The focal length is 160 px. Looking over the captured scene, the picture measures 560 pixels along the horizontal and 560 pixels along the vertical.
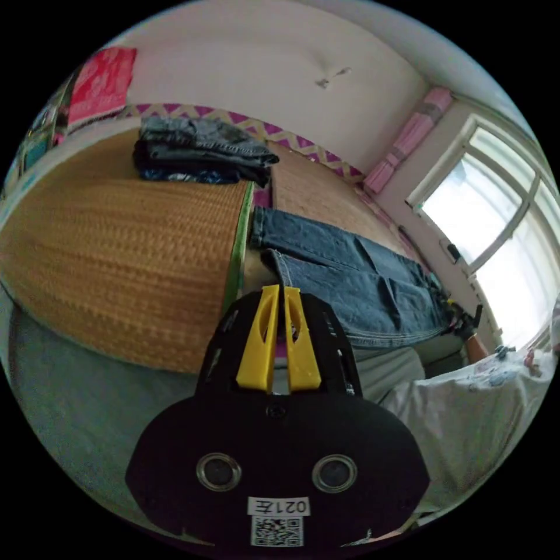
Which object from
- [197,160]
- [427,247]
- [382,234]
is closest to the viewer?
[197,160]

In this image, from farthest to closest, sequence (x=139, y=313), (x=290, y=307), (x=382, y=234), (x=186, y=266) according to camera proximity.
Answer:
(x=382, y=234) → (x=186, y=266) → (x=139, y=313) → (x=290, y=307)

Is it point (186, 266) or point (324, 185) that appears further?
point (324, 185)

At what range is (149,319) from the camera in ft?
0.50

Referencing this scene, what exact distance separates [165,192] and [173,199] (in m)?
0.04

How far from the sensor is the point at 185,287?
0.638 ft

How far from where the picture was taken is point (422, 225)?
133.0 cm

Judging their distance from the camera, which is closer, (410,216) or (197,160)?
(197,160)

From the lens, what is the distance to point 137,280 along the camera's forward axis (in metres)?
0.17

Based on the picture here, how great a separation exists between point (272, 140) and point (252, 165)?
1.74 metres

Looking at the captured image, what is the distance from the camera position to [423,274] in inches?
29.84

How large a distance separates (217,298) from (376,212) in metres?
1.66

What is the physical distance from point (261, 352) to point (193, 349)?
137 millimetres

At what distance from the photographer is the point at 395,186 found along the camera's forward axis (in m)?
1.60

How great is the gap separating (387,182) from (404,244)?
4.065 feet

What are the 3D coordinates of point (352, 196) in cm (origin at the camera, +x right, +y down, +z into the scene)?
(57.3, -72.3, 116.3)

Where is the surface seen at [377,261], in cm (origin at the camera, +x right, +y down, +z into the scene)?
(34.8, -8.7, 54.4)

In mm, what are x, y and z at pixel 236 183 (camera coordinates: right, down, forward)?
(-134, -294, 412)

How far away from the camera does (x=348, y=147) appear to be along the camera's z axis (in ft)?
5.36

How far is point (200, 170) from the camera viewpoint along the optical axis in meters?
0.33

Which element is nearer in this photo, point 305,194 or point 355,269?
point 355,269

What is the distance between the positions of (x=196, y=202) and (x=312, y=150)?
212.7cm

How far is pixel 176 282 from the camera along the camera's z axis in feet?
0.63
